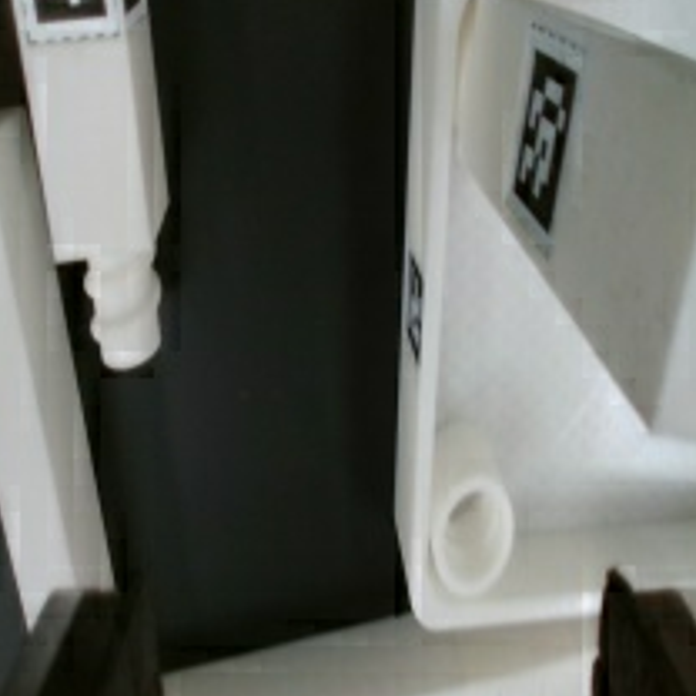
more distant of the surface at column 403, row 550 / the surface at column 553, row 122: the surface at column 403, row 550
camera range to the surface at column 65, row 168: 16.3 cm
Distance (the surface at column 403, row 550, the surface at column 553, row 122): 13.4 cm
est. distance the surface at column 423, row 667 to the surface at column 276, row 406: 9.5 cm
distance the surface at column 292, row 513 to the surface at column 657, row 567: 16.8 cm
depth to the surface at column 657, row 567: 24.5 cm
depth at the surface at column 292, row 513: 23.6 cm
